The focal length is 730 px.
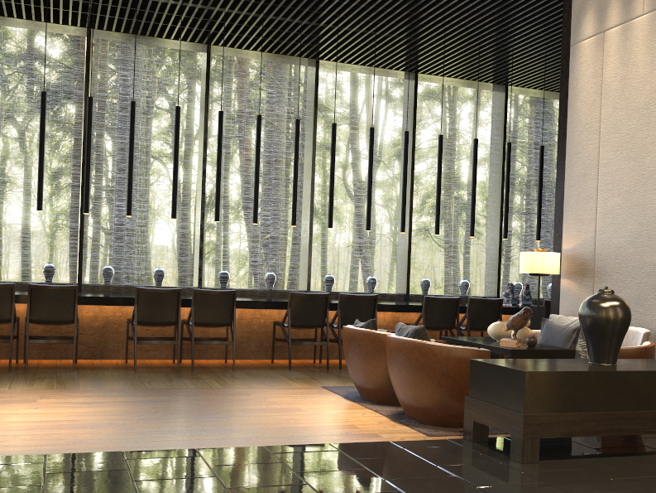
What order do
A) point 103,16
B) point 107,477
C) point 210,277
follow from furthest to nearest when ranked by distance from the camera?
point 210,277 → point 103,16 → point 107,477

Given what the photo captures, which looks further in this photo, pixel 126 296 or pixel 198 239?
pixel 198 239

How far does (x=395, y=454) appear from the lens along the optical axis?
13.7 ft

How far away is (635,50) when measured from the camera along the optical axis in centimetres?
666

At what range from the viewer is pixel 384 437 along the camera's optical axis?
182 inches

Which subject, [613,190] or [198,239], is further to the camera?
[198,239]

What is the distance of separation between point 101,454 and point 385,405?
2.55m

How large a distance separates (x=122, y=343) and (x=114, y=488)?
15.8ft

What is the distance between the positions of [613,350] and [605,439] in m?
0.67

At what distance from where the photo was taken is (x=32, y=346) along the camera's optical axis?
24.9 feet

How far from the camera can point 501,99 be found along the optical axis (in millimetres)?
11199

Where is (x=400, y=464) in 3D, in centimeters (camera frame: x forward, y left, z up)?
(395, -39, -118)

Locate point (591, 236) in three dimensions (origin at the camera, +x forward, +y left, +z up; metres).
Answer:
(7.03, -2.48, 0.09)

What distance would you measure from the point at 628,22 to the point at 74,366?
6.02 meters

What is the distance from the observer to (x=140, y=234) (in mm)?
21856

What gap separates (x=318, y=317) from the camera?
795cm

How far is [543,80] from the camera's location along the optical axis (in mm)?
10918

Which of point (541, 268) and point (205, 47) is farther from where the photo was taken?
point (205, 47)

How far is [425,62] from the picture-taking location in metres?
10.2

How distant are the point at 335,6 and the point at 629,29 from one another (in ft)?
10.1

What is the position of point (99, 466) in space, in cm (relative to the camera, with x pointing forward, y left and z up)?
(360, 115, -111)

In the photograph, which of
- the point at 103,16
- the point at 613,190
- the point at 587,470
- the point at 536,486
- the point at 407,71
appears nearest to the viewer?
the point at 536,486

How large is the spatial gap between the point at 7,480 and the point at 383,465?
6.21ft
